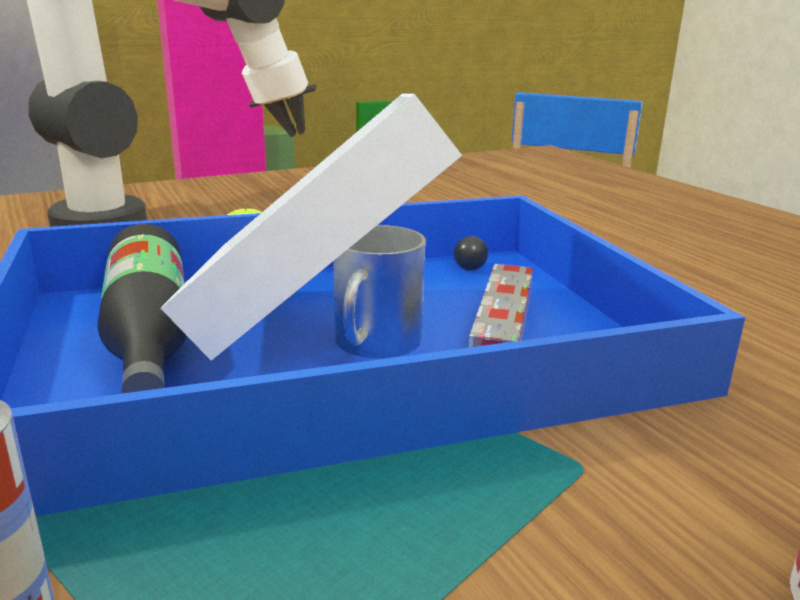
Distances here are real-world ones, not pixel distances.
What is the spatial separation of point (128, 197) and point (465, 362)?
71.4cm

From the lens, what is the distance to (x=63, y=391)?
0.593m

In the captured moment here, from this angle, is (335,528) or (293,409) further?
(293,409)

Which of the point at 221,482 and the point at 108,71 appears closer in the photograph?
the point at 221,482

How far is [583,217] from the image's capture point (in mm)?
1116

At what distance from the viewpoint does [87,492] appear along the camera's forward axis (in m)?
0.461

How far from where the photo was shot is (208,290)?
54.5 cm

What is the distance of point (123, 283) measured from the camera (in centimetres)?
62.1

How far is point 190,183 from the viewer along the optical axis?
126.3 centimetres

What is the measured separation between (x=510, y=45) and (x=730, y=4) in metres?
1.104

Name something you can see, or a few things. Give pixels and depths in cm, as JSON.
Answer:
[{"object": "box", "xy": [503, 306], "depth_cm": 68.3}, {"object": "mug", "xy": [380, 293], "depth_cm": 63.3}]

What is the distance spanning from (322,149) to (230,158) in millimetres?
1090

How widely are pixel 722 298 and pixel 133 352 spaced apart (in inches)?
25.26

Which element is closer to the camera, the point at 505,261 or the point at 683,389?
the point at 683,389

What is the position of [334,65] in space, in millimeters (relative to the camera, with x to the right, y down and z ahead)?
(-295, -1058, 3199)

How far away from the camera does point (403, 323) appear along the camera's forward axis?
653 mm

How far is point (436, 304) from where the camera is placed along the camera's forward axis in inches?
30.60

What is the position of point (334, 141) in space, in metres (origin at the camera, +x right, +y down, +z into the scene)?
(-0.308, -0.744, 3.331)
